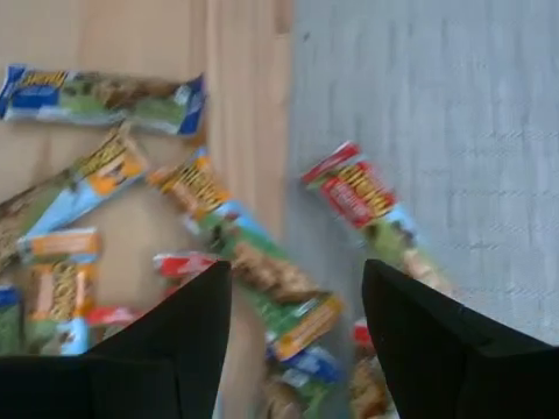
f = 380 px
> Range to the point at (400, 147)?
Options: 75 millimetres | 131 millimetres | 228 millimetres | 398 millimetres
228 millimetres
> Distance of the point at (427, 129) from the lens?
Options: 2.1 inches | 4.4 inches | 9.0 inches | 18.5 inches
9.0 inches
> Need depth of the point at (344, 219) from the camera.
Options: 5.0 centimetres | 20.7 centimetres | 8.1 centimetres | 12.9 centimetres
20.7 centimetres
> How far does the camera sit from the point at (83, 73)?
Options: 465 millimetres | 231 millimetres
231 millimetres
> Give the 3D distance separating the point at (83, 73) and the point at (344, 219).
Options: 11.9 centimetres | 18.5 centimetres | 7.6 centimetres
18.5 centimetres
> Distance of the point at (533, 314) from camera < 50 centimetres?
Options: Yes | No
Yes
